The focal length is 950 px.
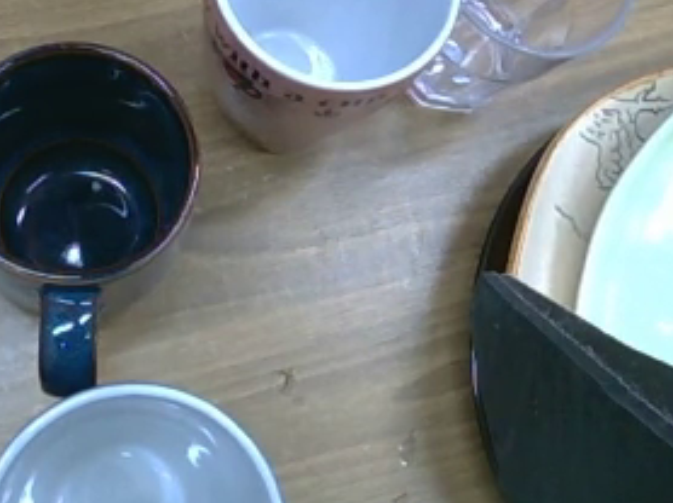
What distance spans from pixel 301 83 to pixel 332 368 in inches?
4.43

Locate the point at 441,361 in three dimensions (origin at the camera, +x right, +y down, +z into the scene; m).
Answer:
(0.034, 0.036, 0.326)

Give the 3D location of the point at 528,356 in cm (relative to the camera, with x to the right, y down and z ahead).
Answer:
(2.4, 1.3, 12.6)

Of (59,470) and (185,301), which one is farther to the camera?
(185,301)

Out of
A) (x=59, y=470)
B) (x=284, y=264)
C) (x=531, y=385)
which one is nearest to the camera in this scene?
(x=531, y=385)

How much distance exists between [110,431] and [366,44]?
0.143 metres

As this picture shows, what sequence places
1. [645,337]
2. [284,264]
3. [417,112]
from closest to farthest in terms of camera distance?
[645,337] < [284,264] < [417,112]

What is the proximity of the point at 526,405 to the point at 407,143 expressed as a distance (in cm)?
21.9

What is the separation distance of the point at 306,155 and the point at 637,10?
0.147m

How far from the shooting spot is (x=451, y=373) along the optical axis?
32.6cm

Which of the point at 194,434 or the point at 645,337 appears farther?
the point at 645,337

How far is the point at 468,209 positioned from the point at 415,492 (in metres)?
0.098

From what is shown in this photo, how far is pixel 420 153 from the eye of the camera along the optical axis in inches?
13.35

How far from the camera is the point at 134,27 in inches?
12.72

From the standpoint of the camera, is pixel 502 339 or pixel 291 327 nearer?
pixel 502 339

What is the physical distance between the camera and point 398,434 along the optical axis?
1.042ft

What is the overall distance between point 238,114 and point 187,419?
105 millimetres

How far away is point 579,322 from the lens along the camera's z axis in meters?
0.123

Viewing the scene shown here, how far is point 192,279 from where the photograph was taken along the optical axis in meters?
0.311

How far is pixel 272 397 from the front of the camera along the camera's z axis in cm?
31.0

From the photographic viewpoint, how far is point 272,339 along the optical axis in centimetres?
31.4

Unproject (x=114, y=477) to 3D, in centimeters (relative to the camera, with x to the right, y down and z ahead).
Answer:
(-6.6, 6.7, 28.1)

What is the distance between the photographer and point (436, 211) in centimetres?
33.6
